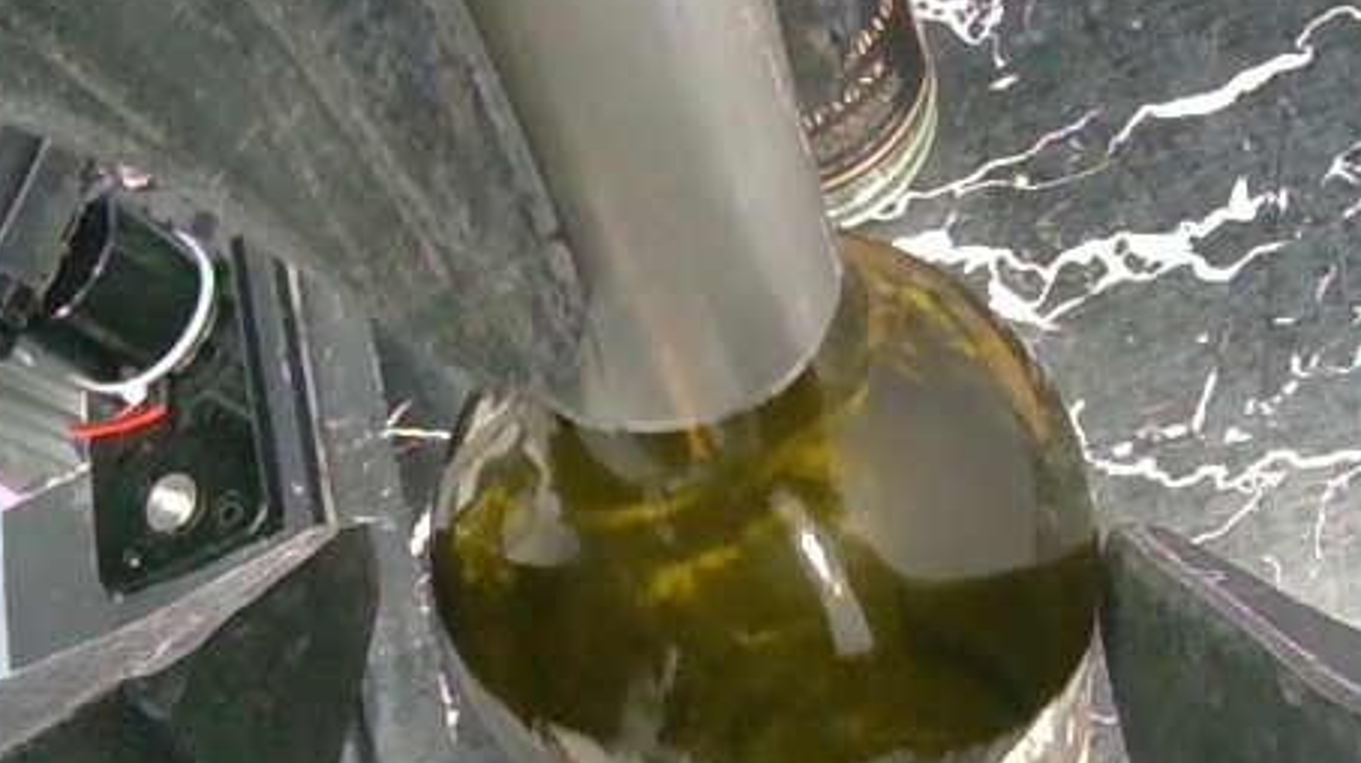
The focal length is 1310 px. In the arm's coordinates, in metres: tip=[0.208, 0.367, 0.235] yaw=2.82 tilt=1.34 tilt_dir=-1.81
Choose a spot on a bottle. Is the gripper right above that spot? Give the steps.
Bottle: pixel (770, 548)
Going straight down, the gripper lands at: (681, 533)
Error right in the picture ≈ 0.019 m
Error up in the picture ≈ -0.013 m
Picture right, in the arm's axes = (cos(yaw), sin(yaw)) = (cos(2.82), sin(2.82)) = (-0.949, 0.316)
Picture up, in the arm's axes = (-sin(yaw), cos(yaw)) = (-0.316, -0.949)
Move = error right · picture right + error up · picture up = 0.019 · (-0.949, 0.316) + (-0.013) · (-0.316, -0.949) = (-0.014, 0.018) m
Target = tip + move = (0.208, 0.367) + (-0.014, 0.018) = (0.194, 0.385) m
Length of the move = √((-0.014)² + 0.018²) = 0.023 m
Lined up (within 0.02 m)? 0.023 ≥ 0.02, so no
